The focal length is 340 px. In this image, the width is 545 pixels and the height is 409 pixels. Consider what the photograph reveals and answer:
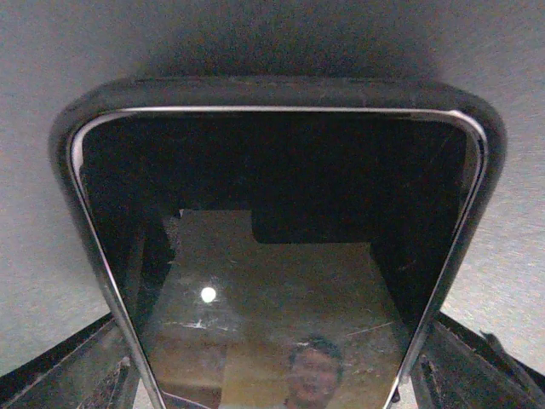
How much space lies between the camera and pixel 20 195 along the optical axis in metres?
0.076

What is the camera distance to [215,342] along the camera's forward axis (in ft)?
0.267

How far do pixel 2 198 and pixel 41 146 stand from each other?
0.019 meters

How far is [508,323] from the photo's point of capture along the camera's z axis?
10.2 cm

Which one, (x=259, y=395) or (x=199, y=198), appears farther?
(x=259, y=395)

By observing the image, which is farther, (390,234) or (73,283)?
(73,283)

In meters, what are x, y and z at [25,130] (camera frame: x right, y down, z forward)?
(-0.050, -0.015, 0.066)

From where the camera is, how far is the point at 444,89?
5.2 centimetres

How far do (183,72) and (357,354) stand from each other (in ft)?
0.249

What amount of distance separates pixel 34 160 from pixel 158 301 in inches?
1.57

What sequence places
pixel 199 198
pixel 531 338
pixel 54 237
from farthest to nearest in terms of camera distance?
pixel 531 338
pixel 54 237
pixel 199 198

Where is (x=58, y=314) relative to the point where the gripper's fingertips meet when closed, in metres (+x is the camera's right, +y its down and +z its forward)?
(-0.066, 0.000, 0.005)

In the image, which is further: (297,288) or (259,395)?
(259,395)

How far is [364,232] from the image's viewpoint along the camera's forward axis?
0.210 feet

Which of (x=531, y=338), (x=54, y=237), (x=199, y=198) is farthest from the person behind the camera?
(x=531, y=338)

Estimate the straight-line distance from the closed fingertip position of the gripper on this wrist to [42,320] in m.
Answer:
0.073

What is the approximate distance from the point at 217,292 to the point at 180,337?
1.8cm

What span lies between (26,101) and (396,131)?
68 mm

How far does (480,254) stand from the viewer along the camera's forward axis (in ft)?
0.280

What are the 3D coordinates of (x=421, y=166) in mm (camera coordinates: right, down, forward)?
(25, -7, 57)

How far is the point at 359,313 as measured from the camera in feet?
0.250

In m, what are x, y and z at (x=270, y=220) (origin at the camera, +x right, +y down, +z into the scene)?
(-0.001, 0.002, 0.063)

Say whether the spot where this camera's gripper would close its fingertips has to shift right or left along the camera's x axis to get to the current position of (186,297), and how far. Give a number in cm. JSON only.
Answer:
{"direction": "left", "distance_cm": 2.0}

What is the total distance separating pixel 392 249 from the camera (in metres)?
0.066

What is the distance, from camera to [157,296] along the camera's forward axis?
0.237ft

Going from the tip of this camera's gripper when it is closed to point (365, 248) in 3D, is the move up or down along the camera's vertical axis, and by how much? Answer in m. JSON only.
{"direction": "up", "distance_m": 0.025}

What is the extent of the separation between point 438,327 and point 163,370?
6.9 cm
